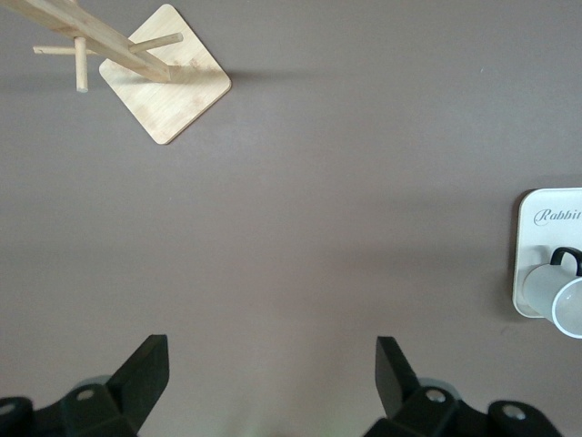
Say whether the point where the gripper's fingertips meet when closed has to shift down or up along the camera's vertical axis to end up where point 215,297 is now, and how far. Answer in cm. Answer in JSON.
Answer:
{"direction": "down", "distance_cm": 7.2}

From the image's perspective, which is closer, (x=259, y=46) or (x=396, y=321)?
(x=259, y=46)

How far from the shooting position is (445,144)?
22.26 inches

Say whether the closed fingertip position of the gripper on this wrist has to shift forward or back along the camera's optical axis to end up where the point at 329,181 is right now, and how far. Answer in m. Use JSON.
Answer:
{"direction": "forward", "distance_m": 0.421}

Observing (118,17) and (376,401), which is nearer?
(118,17)

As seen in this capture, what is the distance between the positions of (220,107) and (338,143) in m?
0.20

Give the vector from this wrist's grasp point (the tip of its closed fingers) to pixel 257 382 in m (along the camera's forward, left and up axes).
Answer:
(0.493, 0.057, -0.238)

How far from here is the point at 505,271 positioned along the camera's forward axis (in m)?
0.60

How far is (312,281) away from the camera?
24.28 inches

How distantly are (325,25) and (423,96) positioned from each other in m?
0.19

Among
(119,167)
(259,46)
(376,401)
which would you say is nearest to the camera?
(259,46)

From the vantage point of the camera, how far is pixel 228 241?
2.008 ft

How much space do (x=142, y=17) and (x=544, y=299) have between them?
765mm

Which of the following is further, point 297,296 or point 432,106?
point 297,296

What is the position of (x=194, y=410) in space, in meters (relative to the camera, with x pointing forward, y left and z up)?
(0.674, 0.192, -0.361)

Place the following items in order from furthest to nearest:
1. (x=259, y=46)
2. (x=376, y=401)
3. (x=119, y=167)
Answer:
1. (x=376, y=401)
2. (x=119, y=167)
3. (x=259, y=46)

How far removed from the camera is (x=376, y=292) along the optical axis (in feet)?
2.02

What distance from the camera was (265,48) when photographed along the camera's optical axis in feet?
1.82

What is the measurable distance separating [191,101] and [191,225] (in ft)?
0.67

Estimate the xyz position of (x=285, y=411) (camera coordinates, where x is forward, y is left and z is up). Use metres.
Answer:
(0.665, 0.015, -0.359)

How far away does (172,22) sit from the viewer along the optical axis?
548mm

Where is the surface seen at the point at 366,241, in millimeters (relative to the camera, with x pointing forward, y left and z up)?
(600, -124, -33)

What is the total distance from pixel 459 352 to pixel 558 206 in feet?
0.98

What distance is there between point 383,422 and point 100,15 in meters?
0.69

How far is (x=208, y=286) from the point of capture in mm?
628

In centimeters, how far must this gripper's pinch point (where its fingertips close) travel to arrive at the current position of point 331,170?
44.9

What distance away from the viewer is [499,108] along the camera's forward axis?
0.55 metres
